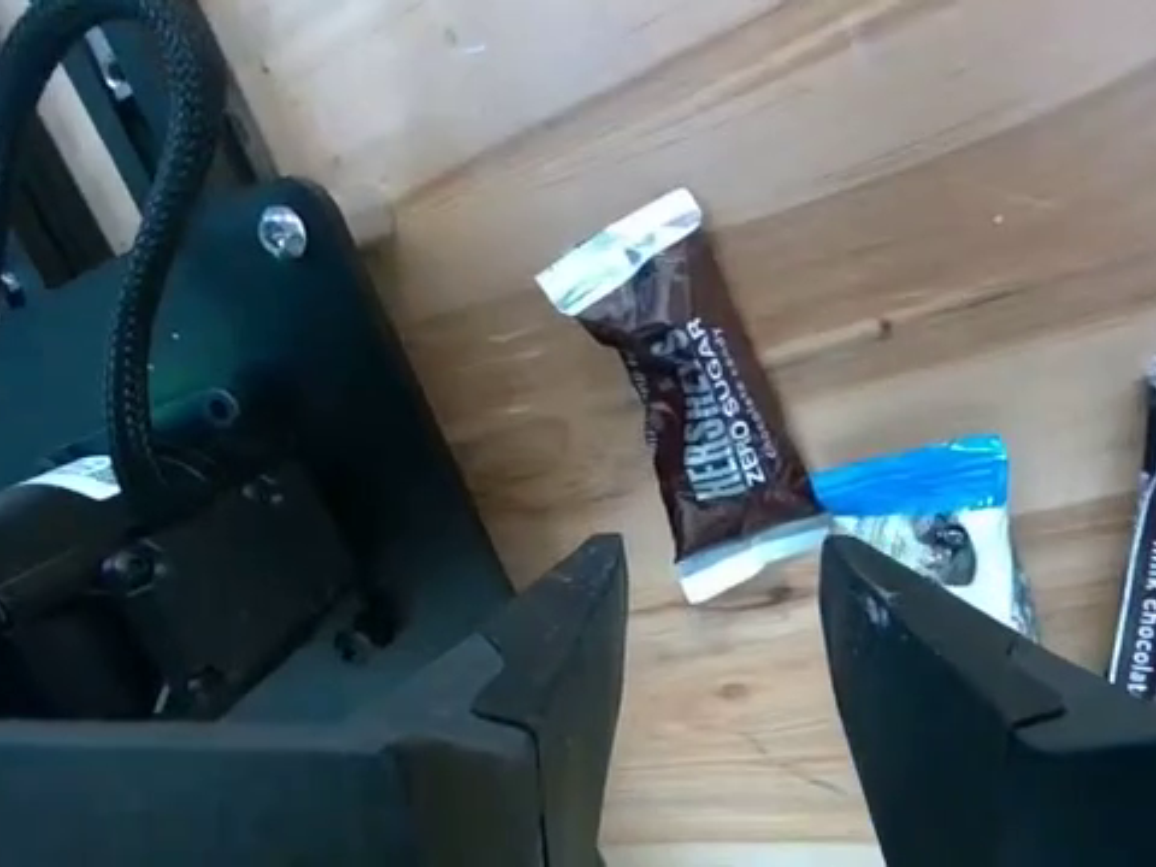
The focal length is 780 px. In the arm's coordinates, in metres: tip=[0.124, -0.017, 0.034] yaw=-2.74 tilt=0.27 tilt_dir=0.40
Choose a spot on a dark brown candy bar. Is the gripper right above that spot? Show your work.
Dark brown candy bar: pixel (637, 280)
Spot straight below the gripper: (774, 468)
Offset right in the picture ≈ -0.027 m
Offset up in the picture ≈ 0.034 m
Picture right, in the arm's axes = (cos(yaw), sin(yaw)) = (cos(-2.74), sin(-2.74)) = (-0.920, -0.391)
Picture up, in the arm's axes = (-sin(yaw), cos(yaw)) = (0.391, -0.920)
Move = offset right × picture right + offset up × picture up = -0.027 × (-0.920, -0.391) + 0.034 × (0.391, -0.920) = (0.038, -0.021) m
Target = tip + move = (0.124, -0.017) + (0.038, -0.021) = (0.162, -0.038) m
Length of the move = √(0.038² + (-0.021)²) = 0.043 m
Lined up (within 0.02 m)? 0.043 ≥ 0.02, so no
